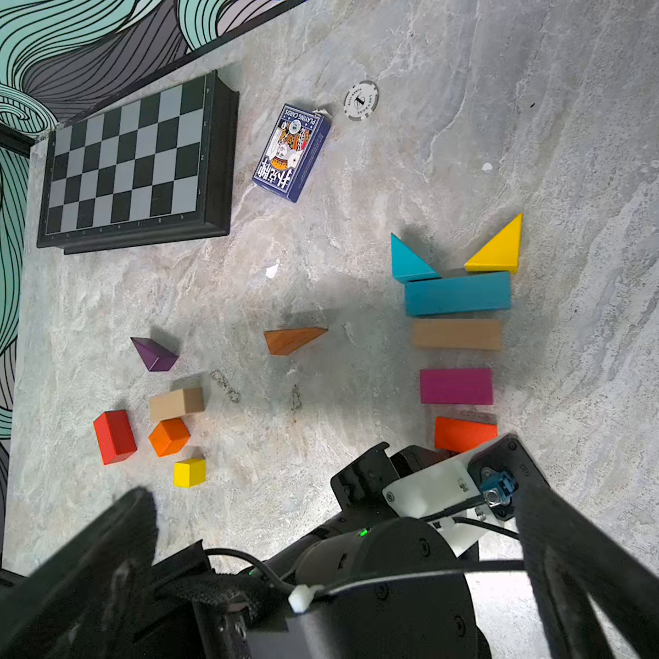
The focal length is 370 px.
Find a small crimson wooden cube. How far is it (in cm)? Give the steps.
Location: (116, 440)
Opposite edges: (108, 411), (121, 460)
Span in pixels = √((121 − 108)² + (460 − 411)²) = 51 px
Physical span ≈ 6.2 cm
Distance = focal length × physical span / span in pixels = 370 × 6.2 / 51 = 45.0 cm
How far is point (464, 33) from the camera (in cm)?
36.6
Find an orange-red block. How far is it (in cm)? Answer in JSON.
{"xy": [460, 435], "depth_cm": 31.9}
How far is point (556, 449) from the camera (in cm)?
29.2
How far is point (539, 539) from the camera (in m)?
0.089
